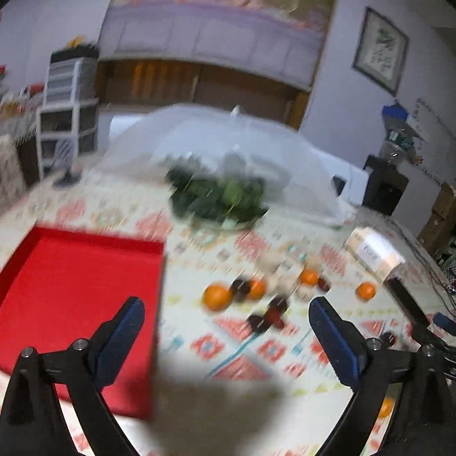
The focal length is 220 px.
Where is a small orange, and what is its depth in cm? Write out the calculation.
Pixel: (216, 298)
Endpoints: (207, 287), (227, 307)
Size in the image = sqrt((227 - 207)**2 + (307 - 287)**2) = 28 px
Actual size ~ 3.4 cm
Distance from the camera = focal length * actual size / size in the image = 220 * 3.4 / 28 = 26.7 cm
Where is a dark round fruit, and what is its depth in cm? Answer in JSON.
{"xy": [259, 325], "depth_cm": 24.1}
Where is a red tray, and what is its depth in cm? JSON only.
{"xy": [64, 282], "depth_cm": 22.7}
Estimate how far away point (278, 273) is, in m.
0.351
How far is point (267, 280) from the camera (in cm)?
29.4
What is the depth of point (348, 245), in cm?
46.8
